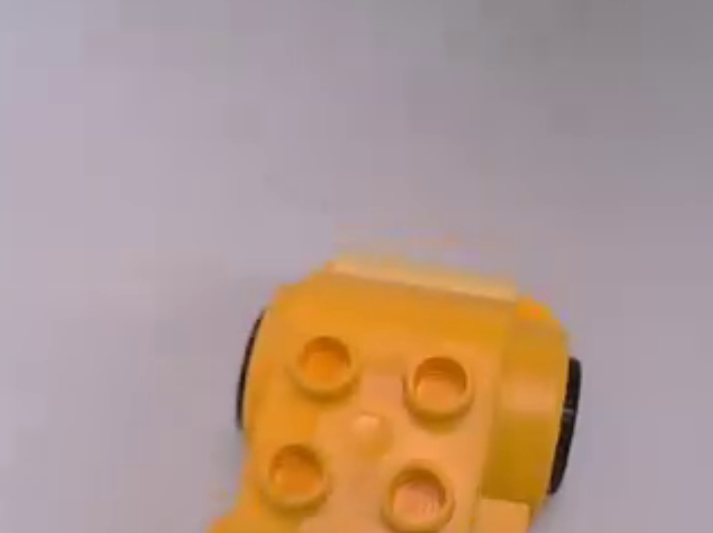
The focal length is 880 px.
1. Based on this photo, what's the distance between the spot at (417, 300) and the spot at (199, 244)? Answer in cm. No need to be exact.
8
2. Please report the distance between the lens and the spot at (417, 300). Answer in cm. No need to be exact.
14
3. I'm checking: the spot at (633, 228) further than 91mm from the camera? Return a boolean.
true
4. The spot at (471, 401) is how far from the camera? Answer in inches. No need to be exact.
5
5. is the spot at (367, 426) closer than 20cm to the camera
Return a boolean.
true
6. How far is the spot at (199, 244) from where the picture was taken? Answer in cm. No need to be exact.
21
